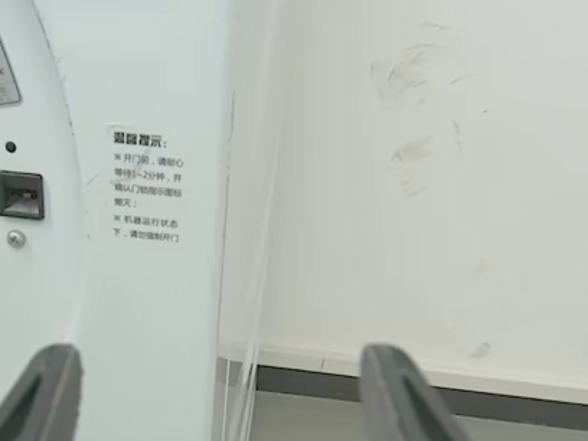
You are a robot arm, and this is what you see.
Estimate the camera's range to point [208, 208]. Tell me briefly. 309 millimeters from the camera.
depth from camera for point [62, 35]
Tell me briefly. Roughly 287 millimeters.
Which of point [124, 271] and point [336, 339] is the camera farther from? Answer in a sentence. It would be point [336, 339].
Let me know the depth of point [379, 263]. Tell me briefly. Approximately 968 millimeters.
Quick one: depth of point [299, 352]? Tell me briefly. 1023 millimeters.
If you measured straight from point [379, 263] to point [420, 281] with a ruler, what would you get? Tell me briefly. Around 60 millimeters.
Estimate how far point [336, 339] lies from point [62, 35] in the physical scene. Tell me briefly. About 780 millimeters, straight-line.
